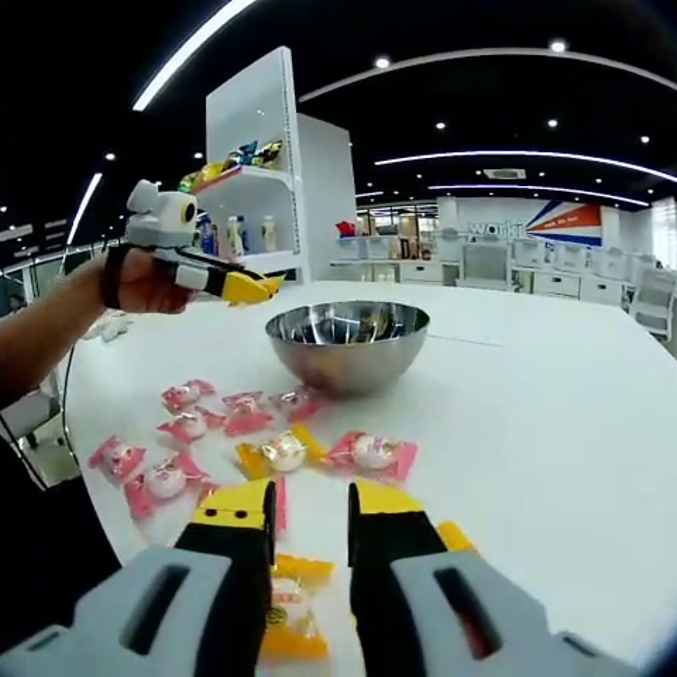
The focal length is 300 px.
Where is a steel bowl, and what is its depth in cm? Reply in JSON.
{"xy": [347, 346], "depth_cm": 27.3}
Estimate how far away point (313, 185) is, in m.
2.940
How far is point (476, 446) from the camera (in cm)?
23.5
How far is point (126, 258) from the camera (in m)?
0.274
